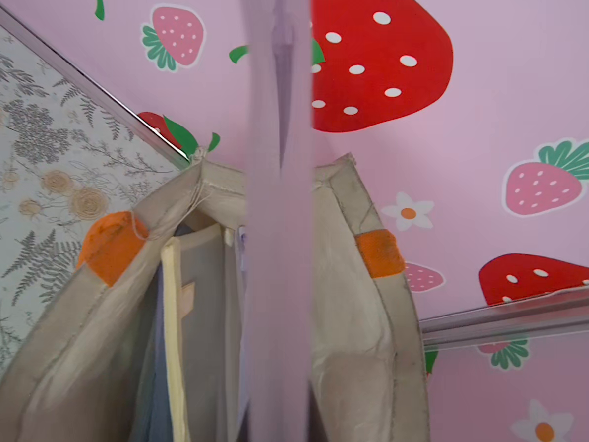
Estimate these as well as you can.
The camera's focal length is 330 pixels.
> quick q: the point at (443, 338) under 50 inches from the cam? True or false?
True.
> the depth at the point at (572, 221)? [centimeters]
36.5 centimeters.
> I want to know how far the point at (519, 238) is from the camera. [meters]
0.404 meters.
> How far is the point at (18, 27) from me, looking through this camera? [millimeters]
408 millimeters.
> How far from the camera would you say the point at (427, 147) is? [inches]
14.3 inches.
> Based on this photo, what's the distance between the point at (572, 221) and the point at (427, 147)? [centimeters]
16.5 centimeters.
